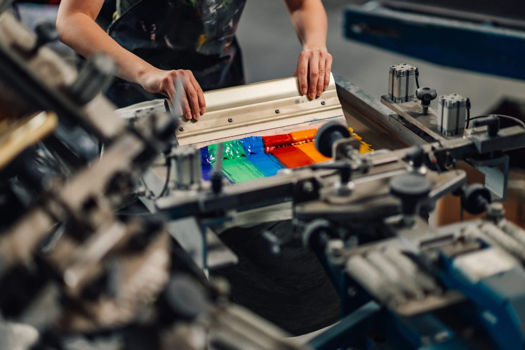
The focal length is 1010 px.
What's the depth of the wire located at column 167, row 179 in this frame? A rough figure will do.
Answer:
1.9 m
For the black knob located at column 93, row 78, is its width over 0.02 m?
Answer:
yes
So how far is the black knob located at column 93, row 78 from the wire located at column 167, row 179? A rough figure will do.
Answer:
0.3 m
Measure longest side of the black knob located at column 93, row 78. A rough figure will do.
Answer:
0.1 m
